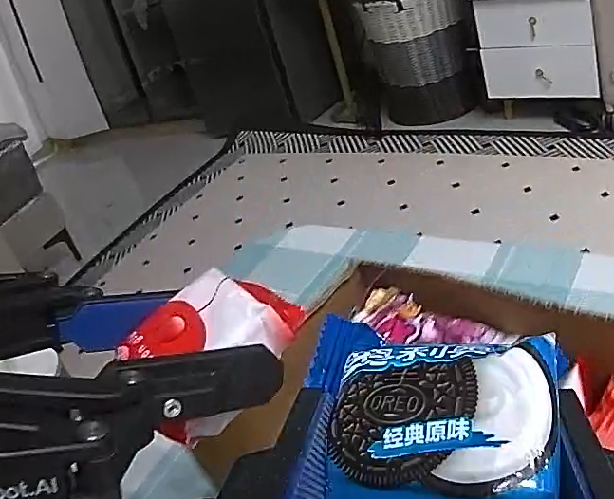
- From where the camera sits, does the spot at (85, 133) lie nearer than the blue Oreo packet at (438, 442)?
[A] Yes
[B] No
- [B] No
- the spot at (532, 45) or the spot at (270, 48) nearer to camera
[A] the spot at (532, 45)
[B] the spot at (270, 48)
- [A] the spot at (532, 45)
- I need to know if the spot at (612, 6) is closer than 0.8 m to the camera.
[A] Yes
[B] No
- [B] No
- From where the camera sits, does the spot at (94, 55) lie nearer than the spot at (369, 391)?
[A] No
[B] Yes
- [A] No
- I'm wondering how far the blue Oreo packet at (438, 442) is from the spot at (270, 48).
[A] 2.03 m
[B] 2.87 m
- [A] 2.03 m
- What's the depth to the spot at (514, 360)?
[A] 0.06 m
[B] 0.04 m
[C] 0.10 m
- [C] 0.10 m
